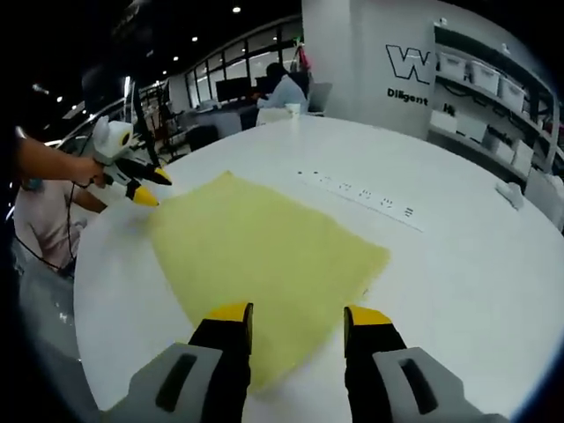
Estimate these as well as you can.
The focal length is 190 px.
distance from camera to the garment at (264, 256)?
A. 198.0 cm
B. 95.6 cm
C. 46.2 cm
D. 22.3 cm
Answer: D. 22.3 cm
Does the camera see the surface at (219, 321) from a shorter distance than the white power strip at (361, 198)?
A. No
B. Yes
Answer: B. Yes
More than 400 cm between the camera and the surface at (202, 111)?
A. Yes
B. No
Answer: B. No
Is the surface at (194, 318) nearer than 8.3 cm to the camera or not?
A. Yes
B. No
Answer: B. No
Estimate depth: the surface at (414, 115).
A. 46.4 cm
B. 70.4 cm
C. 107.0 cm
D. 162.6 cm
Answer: D. 162.6 cm
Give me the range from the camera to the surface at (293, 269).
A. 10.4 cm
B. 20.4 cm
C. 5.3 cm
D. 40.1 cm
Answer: B. 20.4 cm
